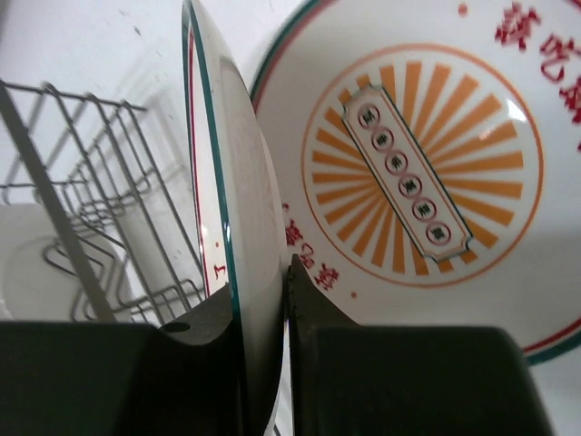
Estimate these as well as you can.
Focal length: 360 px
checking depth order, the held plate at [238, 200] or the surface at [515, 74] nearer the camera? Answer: The held plate at [238, 200].
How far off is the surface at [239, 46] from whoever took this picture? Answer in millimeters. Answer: ~233 mm.
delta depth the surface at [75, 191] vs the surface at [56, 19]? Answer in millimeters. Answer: ~90 mm.
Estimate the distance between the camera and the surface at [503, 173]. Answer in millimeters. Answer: ~158 mm.
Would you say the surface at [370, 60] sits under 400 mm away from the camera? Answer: Yes.
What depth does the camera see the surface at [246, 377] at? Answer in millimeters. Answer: ~80 mm.
